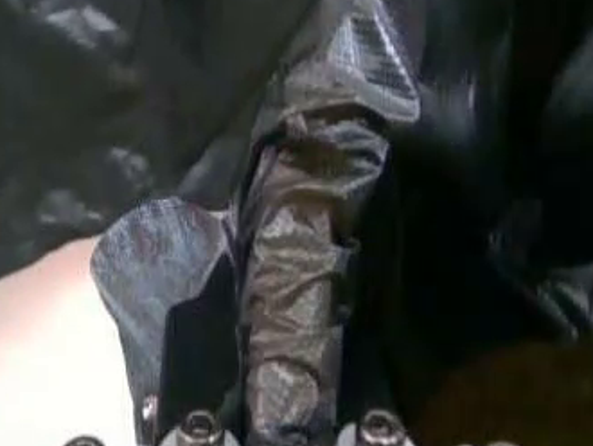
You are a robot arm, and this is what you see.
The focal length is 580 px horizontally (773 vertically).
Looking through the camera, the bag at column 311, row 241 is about 10.8 cm away.
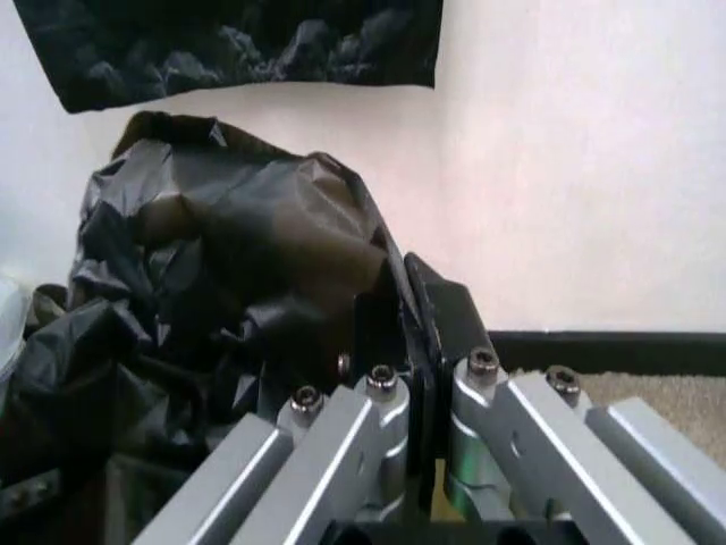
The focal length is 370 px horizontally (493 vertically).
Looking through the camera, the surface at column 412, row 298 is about 12.2 cm away.
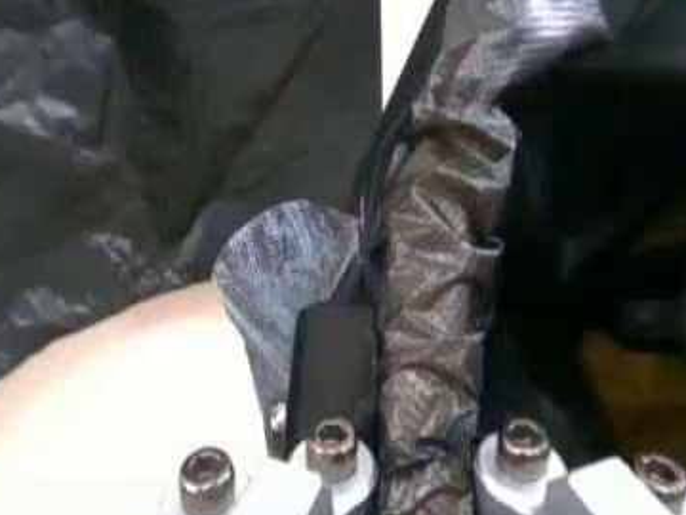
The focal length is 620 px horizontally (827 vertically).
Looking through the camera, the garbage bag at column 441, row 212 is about 10.8 cm away.
